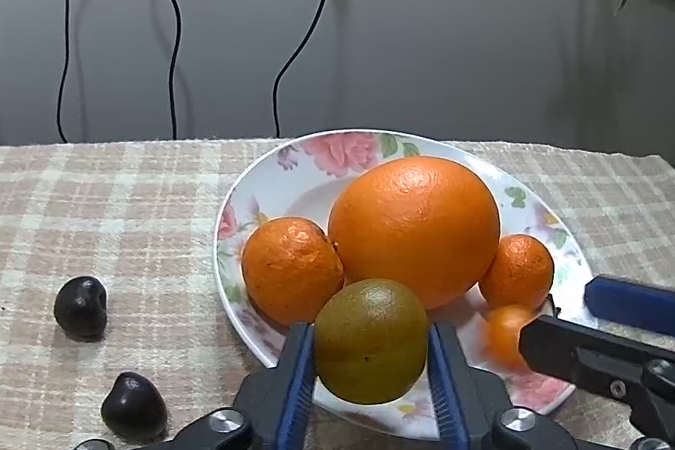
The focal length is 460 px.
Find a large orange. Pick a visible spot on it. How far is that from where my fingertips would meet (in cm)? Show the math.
Where the fingertips would meet: pixel (371, 337), depth ≈ 13.1 cm
Large orange: pixel (415, 222), depth ≈ 16.6 cm
Ahead = object depth - fingertip depth = 16.6 - 13.1 = 3.5 cm
Right of the fingertips ≈ 1.6 cm
Down from the fingertips ≈ -3.3 cm
Total distance = √(ahead² + right² + down²) = √(3.5² + 1.6² + (-3.3)²) = 5.1 cm
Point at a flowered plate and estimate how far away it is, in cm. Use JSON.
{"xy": [300, 175], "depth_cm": 22.7}
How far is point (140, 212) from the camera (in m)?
0.217
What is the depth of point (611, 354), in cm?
11.4
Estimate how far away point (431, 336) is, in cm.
11.3
